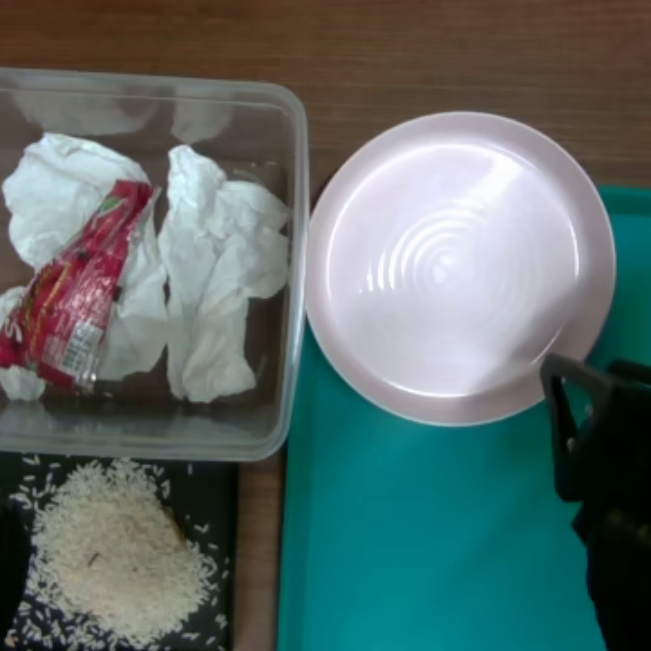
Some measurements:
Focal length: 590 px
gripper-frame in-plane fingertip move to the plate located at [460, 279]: right: 94 mm; down: 64 mm
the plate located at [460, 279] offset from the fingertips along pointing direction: 277 mm
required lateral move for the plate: right
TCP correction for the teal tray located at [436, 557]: right: 82 mm; down: 229 mm
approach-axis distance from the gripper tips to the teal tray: 205 mm
